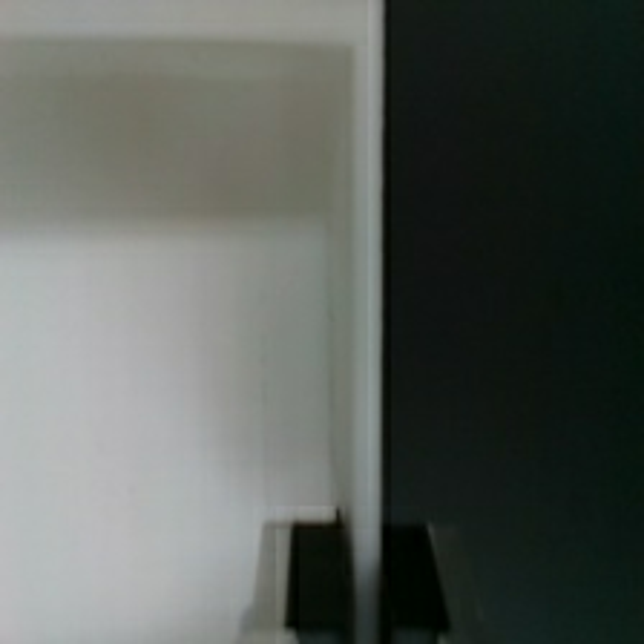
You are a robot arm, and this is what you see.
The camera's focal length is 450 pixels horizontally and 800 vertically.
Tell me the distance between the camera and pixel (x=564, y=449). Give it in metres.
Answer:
0.21 m
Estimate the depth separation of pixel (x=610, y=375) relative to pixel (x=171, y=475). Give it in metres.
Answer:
0.07 m
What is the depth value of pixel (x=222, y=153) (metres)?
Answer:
0.14 m
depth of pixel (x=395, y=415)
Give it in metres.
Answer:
0.20 m
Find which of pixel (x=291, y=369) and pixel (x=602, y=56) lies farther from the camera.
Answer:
Pixel (x=602, y=56)
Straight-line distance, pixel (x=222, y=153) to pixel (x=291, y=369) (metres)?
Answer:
0.04 m
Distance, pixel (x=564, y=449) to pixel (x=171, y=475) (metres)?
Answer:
0.17 m
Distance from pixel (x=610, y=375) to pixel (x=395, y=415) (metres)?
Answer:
0.10 m
